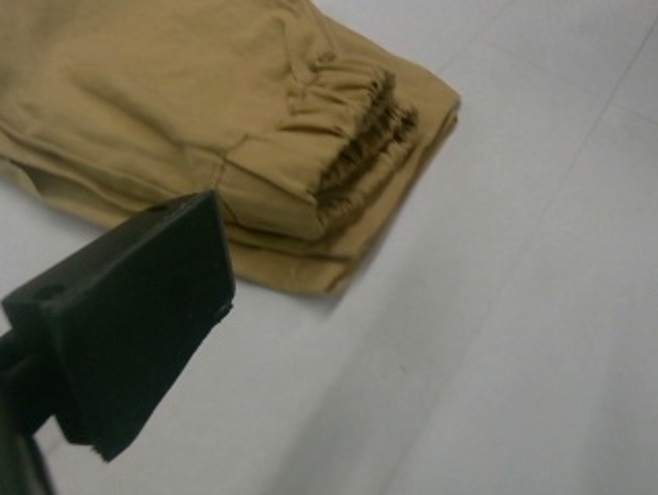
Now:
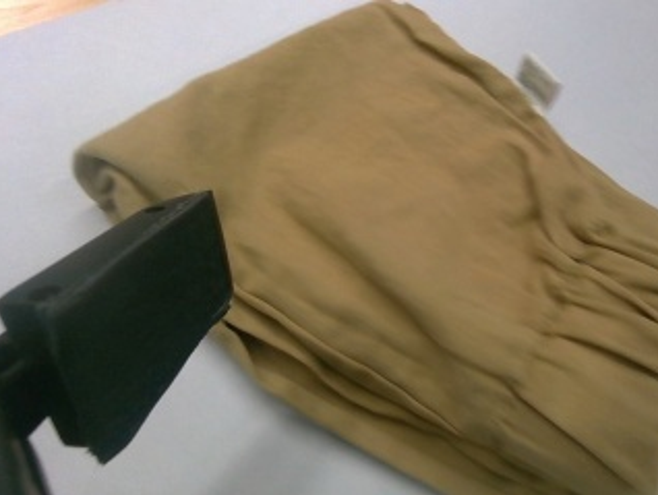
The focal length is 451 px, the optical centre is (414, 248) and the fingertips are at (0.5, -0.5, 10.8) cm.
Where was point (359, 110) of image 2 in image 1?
[150, 10]
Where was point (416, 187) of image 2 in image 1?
[194, 59]
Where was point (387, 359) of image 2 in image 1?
[143, 164]
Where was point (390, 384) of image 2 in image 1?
[146, 183]
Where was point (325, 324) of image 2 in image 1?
[94, 148]
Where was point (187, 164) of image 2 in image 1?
out of view
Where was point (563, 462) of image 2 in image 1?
[258, 198]
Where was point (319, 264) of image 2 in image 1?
[93, 110]
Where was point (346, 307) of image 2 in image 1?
[112, 135]
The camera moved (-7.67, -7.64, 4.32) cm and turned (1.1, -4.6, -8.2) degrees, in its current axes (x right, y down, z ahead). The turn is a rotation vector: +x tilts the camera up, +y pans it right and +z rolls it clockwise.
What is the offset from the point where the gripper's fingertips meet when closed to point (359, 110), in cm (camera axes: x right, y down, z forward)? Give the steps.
In image 1: (150, 10)
Lens distortion: small
Corrected for the turn = (150, 10) rotated by (-1.1, 4.6, 8.2) degrees = (232, -1)
Disparity in x = 232 - 359 = -127 px
Pixels from centre = 232 - 414 = -182 px
Depth = (focal length * move right - pixels from centre * move ahead) / disparity = (451 * (-7.67) - (-182) * 4.32) / (-127) = (-3459.17 - (-786.24)) / (-127) = -2672.93 / (-127) = 21.0 cm
Right of the camera = (x - centre x) * depth / focal length = (359 - 414) * 21.0 / 451 = -2.6 cm
Down from the camera = (y - centre y) * depth / focal length = (110 - 248) * 21.0 / 451 = -6.4 cm
Offset = (right, down, depth) - fingertips = (-2.6, -6.4, 21.0) - (0.5, -0.5, 10.8) = (-3.1, -5.9, 10.2) cm
Between the fingers? no
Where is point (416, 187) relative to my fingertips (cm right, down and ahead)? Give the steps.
In image 1: (194, 59)
Lens distortion: small
Corrected for the turn = (194, 59) rotated by (-1.1, 4.6, 8.2) degrees = (266, 49)
Disparity in x = 266 - 416 = -150 px
Pixels from centre = 266 - 414 = -148 px
Depth = (focal length * move right - pixels from centre * move ahead) / disparity = (451 * (-7.67) - (-148) * 4.32) / (-150) = (-3459.17 - (-639.36)) / (-150) = -2819.81 / (-150) = 18.8 cm
Right of the camera = (x - centre x) * depth / focal length = (416 - 414) * 18.8 / 451 = 0.1 cm
Down from the camera = (y - centre y) * depth / focal length = (187 - 248) * 18.8 / 451 = -2.5 cm
Offset = (right, down, depth) - fingertips = (0.1, -2.5, 18.8) - (0.5, -0.5, 10.8) = (-0.4, -2.0, 8.0) cm
Between the fingers? no
